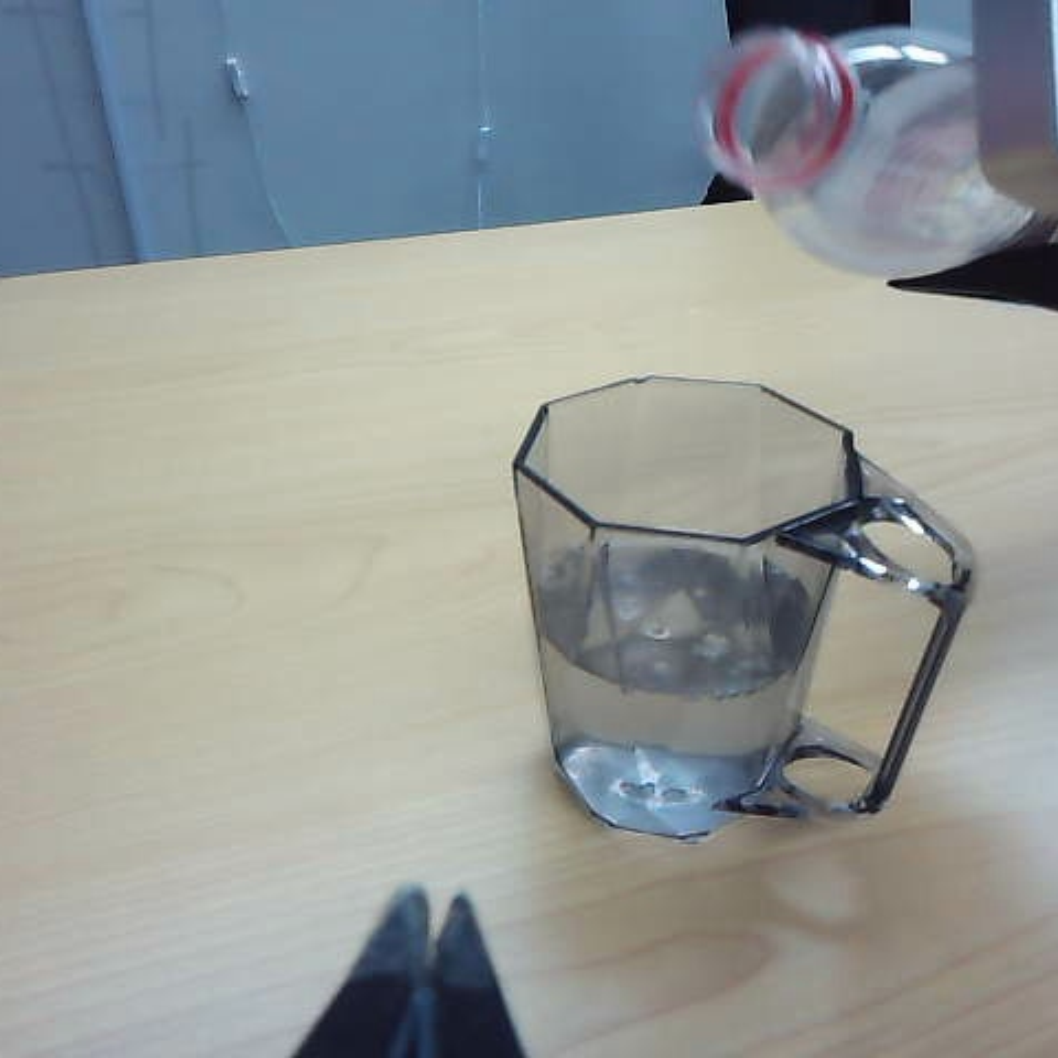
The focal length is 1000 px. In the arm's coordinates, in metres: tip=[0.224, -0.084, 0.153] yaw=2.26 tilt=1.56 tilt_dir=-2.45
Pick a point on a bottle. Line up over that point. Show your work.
Bottle: pixel (849, 133)
Going straight down, the gripper lands: below the picture
Offset right in the picture ≈ 0.078 m
Offset up in the picture ≈ 0.173 m
Picture right, in the arm's axes = (cos(yaw), sin(yaw)) = (cos(2.26), sin(2.26)) = (-0.636, 0.772)
Picture up, in the arm's axes = (-sin(yaw), cos(yaw)) = (-0.772, -0.636)
Move = offset right · picture right + offset up · picture up = 0.078 · (-0.636, 0.772) + 0.173 · (-0.772, -0.636) = (-0.183, -0.050) m
New position = tip + move = (0.224, -0.084) + (-0.183, -0.050) = (0.041, -0.134) m
Length of the move = √((-0.183)² + (-0.050)²) = 0.190 m
Lined up to begin with (within 0.02 m)? 0.190 ≥ 0.02, so no
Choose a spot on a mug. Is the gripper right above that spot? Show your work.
Mug: pixel (693, 508)
Going straight down, the gripper lands: below the picture
Offset right in the picture ≈ 0.049 m
Offset up in the picture ≈ 0.180 m
Picture right, in the arm's axes = (cos(yaw), sin(yaw)) = (cos(2.26), sin(2.26)) = (-0.636, 0.772)
Picture up, in the arm's axes = (-sin(yaw), cos(yaw)) = (-0.772, -0.636)
Move = offset right · picture right + offset up · picture up = 0.049 · (-0.636, 0.772) + 0.180 · (-0.772, -0.636) = (-0.170, -0.077) m
New position = tip + move = (0.224, -0.084) + (-0.170, -0.077) = (0.054, -0.161) m
Length of the move = √((-0.170)² + (-0.077)²) = 0.187 m
Lined up (within 0.02 m)? 0.187 ≥ 0.02, so no
